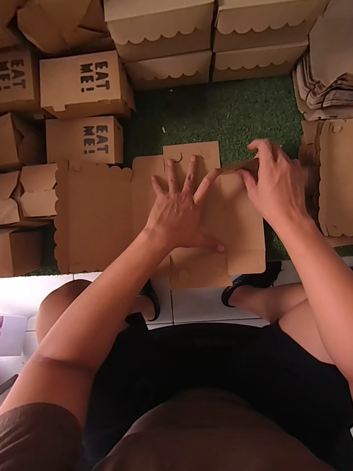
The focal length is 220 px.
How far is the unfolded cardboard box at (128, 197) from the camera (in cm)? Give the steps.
Endpoints: (53, 222), (263, 222)
Real size ≈ 40.3 cm
Apparent size = 263 - 53 = 210 px
Depth = focal length · real size / apparent size = 220 · 40.3 / 210 = 42.2 cm
